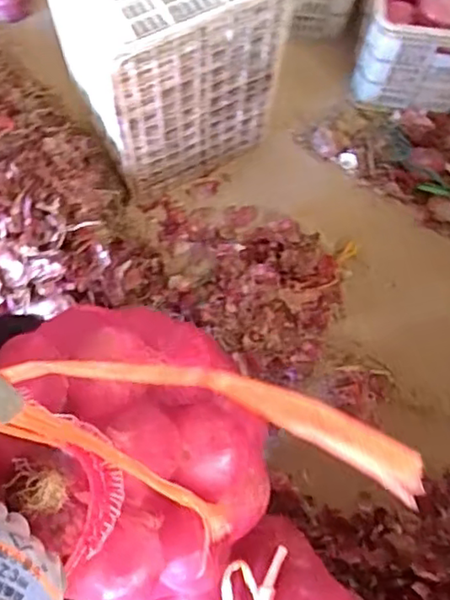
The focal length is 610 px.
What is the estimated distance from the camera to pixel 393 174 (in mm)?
1438

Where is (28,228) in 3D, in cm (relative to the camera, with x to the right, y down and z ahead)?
(-38.9, -14.2, 115.7)

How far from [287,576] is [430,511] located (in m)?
0.73

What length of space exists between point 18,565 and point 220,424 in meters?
0.24

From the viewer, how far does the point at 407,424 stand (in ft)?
4.26

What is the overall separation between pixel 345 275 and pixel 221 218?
0.31 metres

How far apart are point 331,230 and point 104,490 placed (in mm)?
1139

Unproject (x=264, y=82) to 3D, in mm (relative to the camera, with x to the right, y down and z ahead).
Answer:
(78, -443, 1202)

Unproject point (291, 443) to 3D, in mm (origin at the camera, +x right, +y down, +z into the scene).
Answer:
(129, 285, 1284)

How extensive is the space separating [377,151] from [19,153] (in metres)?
0.85

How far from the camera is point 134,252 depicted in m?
1.37

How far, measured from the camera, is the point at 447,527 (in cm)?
124.6

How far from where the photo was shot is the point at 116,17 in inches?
37.71

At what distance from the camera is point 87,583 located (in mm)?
505

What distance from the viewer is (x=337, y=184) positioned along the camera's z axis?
57.91 inches

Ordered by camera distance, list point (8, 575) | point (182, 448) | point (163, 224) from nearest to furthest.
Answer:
point (8, 575) < point (182, 448) < point (163, 224)

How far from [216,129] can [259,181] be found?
0.870 feet

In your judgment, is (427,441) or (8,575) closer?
(8,575)

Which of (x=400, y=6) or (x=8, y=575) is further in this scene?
(x=400, y=6)

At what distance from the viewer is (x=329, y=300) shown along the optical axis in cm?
134.5

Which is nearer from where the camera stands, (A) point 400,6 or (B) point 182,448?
(B) point 182,448

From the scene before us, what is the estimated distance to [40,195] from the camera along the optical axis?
1174 mm

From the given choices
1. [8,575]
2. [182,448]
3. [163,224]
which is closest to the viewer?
[8,575]
